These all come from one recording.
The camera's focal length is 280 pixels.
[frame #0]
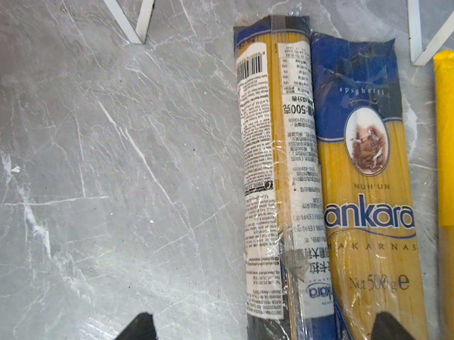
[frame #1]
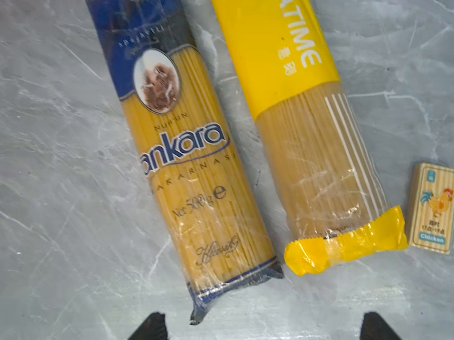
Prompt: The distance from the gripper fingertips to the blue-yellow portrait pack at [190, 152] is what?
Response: About 152 mm

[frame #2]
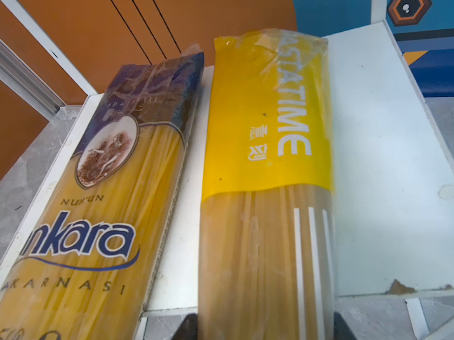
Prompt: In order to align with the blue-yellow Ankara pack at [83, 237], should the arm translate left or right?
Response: Left

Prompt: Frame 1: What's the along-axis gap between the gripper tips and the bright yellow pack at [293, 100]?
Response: About 149 mm

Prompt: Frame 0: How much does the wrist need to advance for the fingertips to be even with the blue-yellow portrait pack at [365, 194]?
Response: About 120 mm

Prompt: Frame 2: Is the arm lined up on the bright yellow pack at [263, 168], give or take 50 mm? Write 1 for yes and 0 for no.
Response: 1

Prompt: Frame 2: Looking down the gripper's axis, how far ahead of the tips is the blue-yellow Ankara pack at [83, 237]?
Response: About 50 mm

